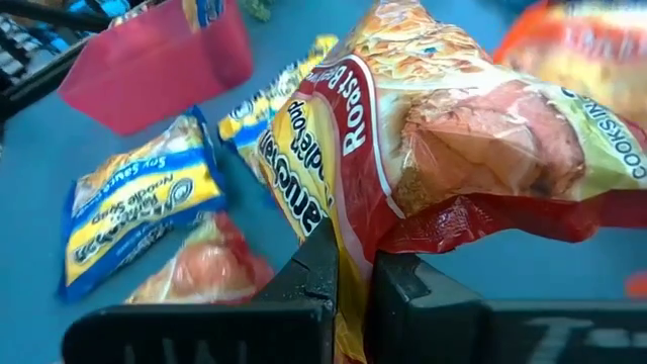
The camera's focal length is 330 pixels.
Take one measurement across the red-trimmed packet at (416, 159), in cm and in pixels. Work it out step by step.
Physical size ≈ 8.9 cm
Edges: (290, 221), (564, 89)
Size in the image = √((564 - 290)² + (221 - 89)²) = 304 px
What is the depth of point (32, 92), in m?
0.519
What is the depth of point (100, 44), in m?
0.382
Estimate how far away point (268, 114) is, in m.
0.250
